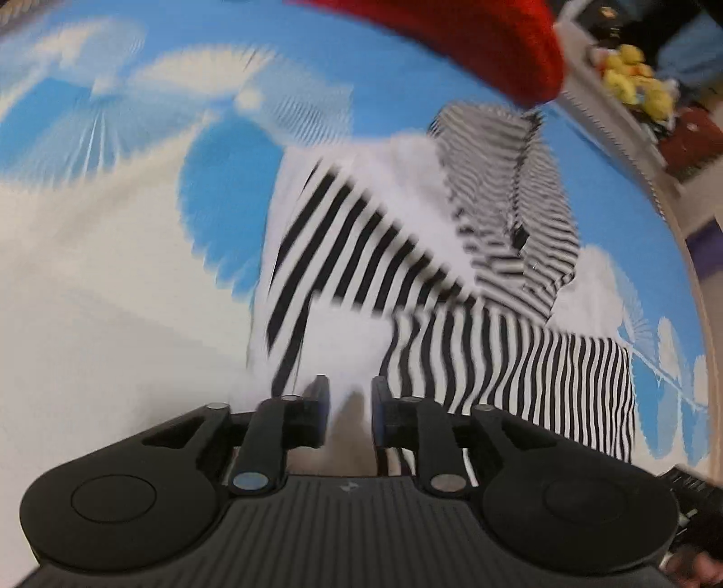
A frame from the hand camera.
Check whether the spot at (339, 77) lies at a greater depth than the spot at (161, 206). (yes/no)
Yes
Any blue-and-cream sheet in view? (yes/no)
Yes
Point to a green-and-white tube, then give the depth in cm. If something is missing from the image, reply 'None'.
None
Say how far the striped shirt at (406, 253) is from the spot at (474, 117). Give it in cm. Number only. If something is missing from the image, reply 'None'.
25.1
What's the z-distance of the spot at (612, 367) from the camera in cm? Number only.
32.2
